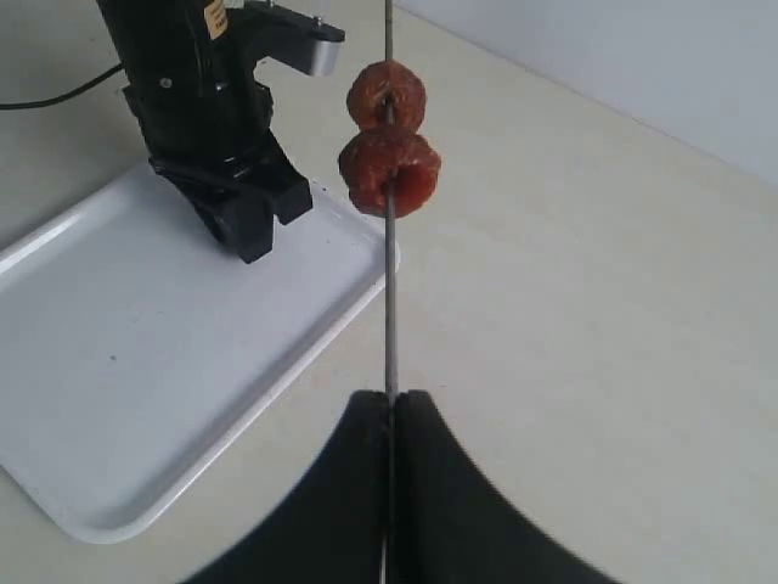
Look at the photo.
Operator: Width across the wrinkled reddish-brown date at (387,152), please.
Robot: Approx. 2.1cm
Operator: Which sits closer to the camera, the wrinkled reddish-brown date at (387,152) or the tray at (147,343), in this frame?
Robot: The wrinkled reddish-brown date
